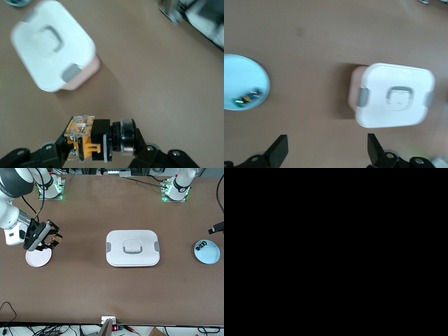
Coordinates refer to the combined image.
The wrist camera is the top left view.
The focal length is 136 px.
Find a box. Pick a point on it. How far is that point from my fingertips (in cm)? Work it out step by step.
Where the fingertips would meet: at (104, 133), depth ≈ 16.4 cm
Box: at (53, 46), depth ≈ 47.3 cm
Ahead = object depth - fingertip depth = 47.3 - 16.4 = 30.9 cm
Right of the fingertips ≈ -19.9 cm
Down from the fingertips ≈ -19.5 cm
Distance = √(ahead² + right² + down²) = √(30.9² + (-19.9)² + (-19.5)²) = 41.6 cm
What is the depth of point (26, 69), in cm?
67.1
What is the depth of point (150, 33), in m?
0.559
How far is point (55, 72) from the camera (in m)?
0.449
